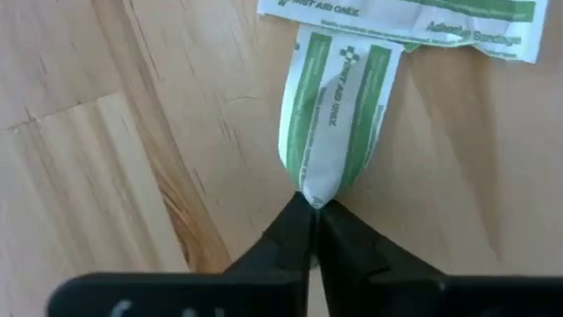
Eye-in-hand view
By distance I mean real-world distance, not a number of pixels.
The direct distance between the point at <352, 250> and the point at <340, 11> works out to 5.9cm.
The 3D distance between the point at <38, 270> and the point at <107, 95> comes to 5.2cm.
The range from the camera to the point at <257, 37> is 8.0cm.
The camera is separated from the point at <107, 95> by 8.1cm.
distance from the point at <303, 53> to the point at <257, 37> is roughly 1.3cm
